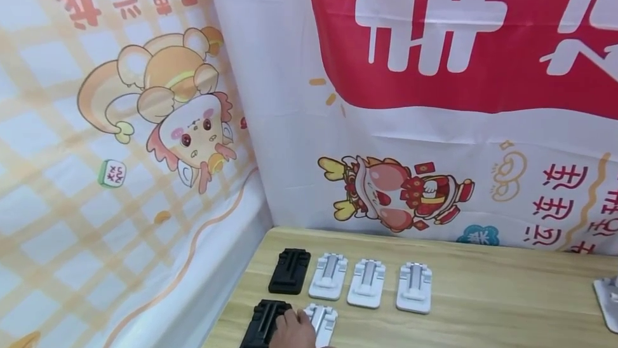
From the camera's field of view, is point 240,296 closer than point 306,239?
Yes

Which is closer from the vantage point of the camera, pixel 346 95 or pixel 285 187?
pixel 346 95

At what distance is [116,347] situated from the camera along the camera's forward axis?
493 millimetres

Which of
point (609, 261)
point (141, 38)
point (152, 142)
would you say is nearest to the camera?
point (141, 38)

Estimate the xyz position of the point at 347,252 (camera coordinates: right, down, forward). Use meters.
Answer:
(0.094, 0.209, 0.724)

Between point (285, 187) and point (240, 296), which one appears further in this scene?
point (285, 187)

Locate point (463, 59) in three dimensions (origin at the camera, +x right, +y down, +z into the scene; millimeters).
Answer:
(240, -197, 445)

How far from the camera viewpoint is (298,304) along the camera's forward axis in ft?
2.073

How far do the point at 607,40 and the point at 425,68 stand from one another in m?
0.264

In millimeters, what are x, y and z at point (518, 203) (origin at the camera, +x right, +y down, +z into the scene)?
(447, 71, 598)

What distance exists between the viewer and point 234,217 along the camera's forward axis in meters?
0.724

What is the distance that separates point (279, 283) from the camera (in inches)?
26.26

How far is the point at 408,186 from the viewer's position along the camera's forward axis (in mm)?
626

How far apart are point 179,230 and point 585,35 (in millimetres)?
751

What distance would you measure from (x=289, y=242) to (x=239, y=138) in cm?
30.3

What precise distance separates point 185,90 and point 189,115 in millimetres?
50

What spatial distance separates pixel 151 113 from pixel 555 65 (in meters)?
0.632

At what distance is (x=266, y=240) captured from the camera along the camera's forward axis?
0.793m

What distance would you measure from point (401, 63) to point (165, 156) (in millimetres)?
423

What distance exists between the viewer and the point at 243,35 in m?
0.549

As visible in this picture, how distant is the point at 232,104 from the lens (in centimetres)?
68.9

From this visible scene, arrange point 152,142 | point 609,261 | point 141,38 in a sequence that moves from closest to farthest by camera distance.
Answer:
point 141,38
point 152,142
point 609,261

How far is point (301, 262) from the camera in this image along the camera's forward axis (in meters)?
0.702
